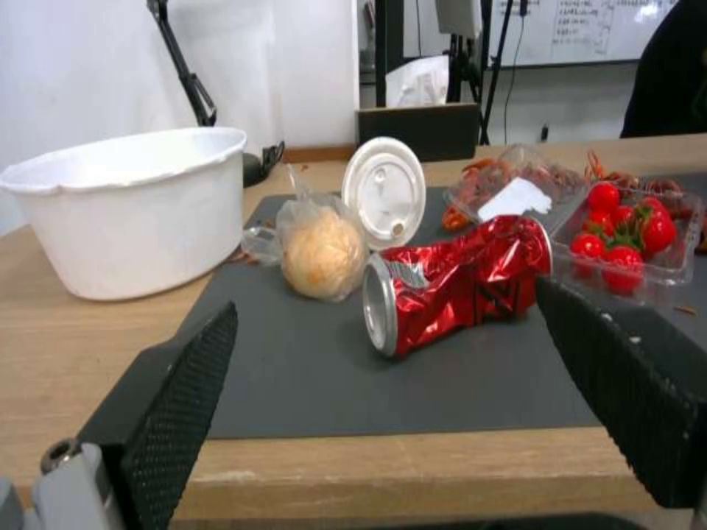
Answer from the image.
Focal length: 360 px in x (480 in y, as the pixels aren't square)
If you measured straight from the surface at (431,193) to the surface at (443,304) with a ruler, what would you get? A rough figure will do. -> About 293 millimeters.
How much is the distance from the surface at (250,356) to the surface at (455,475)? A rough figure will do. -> About 157 millimeters.
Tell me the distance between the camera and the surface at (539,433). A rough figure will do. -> About 202 millimeters.
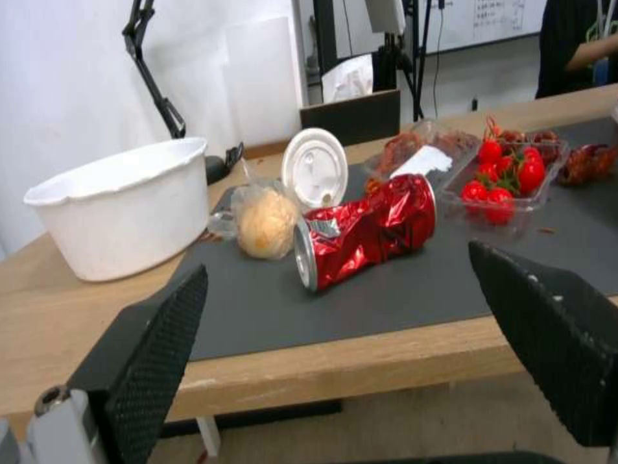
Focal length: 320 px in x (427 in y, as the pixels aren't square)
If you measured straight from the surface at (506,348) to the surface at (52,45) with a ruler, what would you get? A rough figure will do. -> About 989 millimeters.
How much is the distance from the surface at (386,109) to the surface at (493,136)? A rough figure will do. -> About 251 millimeters.
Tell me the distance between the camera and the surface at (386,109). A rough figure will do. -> About 720 millimeters.
